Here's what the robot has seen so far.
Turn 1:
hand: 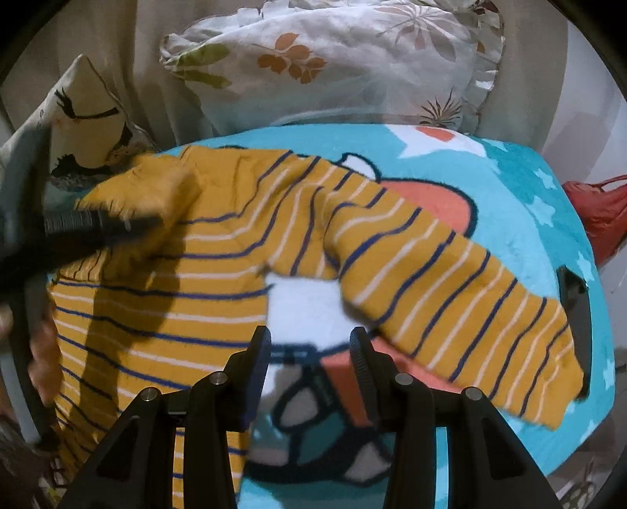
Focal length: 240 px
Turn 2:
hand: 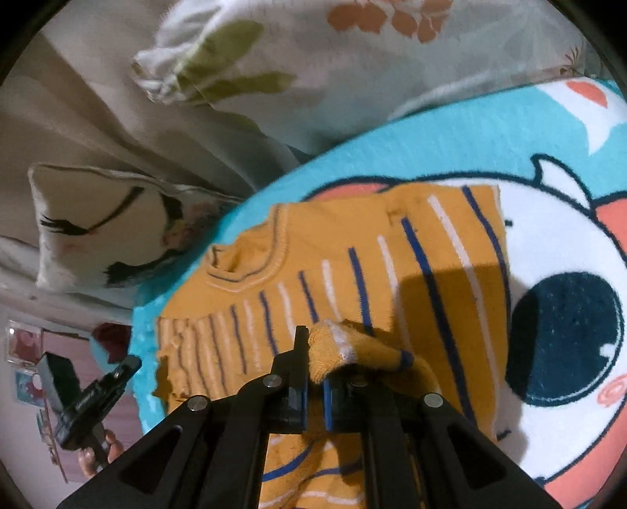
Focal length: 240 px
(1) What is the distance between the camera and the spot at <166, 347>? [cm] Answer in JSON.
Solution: {"estimate_cm": 28.8}
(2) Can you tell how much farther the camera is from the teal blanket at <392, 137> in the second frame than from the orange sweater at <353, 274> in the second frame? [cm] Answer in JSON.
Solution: {"estimate_cm": 3.1}
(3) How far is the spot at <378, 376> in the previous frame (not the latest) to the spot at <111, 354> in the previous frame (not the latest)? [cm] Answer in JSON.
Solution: {"estimate_cm": 25.2}
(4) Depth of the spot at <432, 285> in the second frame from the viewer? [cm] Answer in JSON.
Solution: {"estimate_cm": 11.1}
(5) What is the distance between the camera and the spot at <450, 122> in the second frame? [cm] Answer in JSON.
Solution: {"estimate_cm": 14.8}
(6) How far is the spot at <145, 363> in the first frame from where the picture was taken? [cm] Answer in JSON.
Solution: {"estimate_cm": 17.0}
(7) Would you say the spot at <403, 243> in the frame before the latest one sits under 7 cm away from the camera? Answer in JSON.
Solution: {"estimate": false}
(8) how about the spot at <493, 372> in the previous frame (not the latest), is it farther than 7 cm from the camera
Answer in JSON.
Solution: {"estimate": true}
